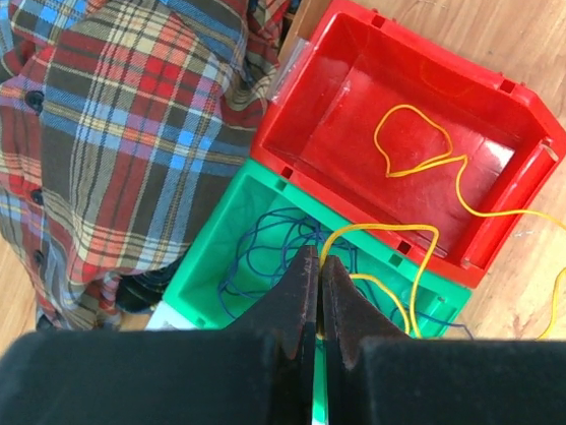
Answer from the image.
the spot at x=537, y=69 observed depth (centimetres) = 30
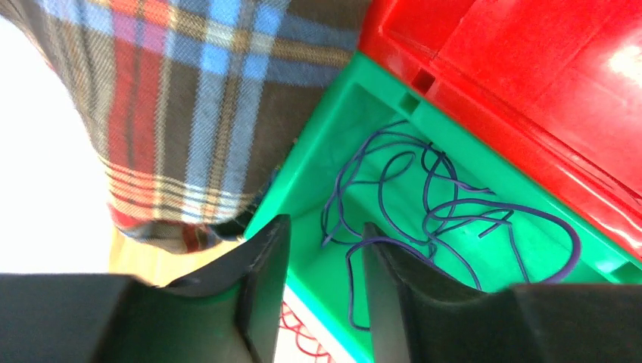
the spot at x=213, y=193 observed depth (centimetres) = 12
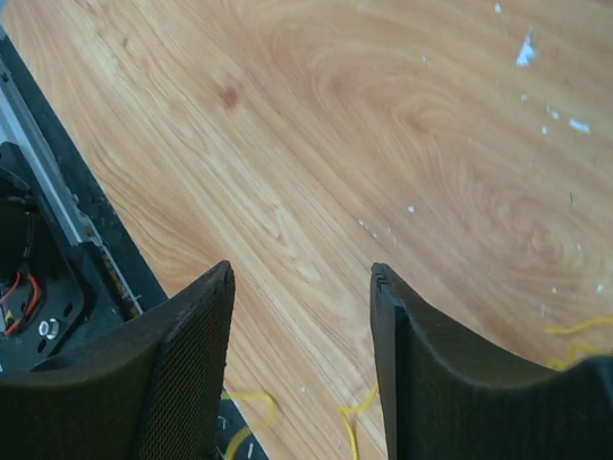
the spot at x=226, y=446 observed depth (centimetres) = 27
